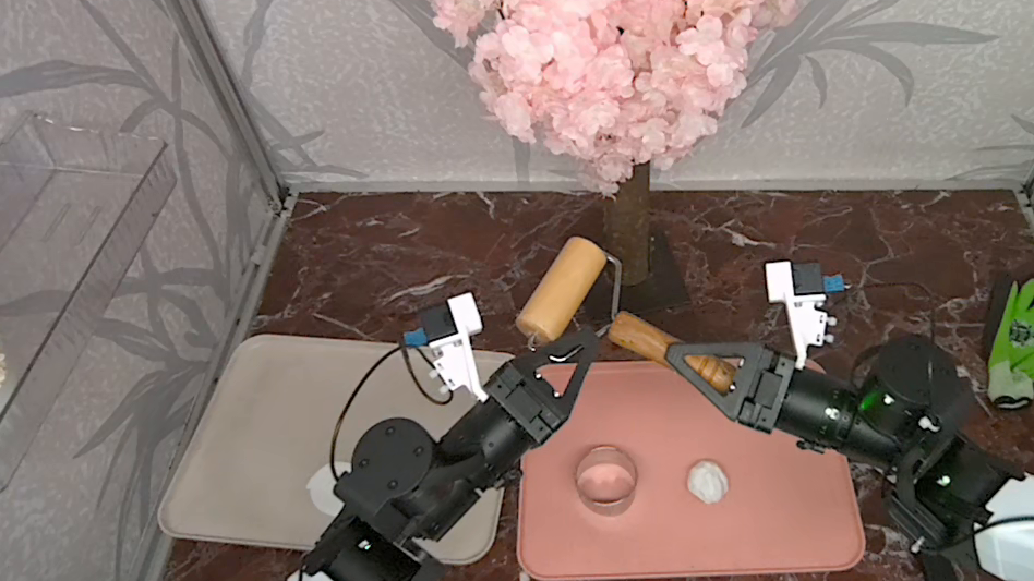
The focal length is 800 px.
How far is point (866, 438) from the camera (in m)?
0.62
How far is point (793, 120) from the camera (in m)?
1.19
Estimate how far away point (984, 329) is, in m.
1.07
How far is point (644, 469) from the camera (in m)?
0.92
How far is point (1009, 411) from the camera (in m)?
0.98
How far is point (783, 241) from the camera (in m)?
1.17
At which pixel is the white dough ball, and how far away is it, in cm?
(707, 482), 89.9 cm
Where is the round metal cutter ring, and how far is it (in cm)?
(605, 474), 92.7 cm
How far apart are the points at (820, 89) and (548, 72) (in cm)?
58.0
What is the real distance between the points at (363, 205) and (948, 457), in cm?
91.0
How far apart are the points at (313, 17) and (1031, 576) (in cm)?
99.5
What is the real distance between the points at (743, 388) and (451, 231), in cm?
66.9
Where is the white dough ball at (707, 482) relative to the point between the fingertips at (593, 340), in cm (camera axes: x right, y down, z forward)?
12.0, 18.1, 21.1
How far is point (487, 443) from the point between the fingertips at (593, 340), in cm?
12.6
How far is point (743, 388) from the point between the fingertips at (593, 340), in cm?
13.4
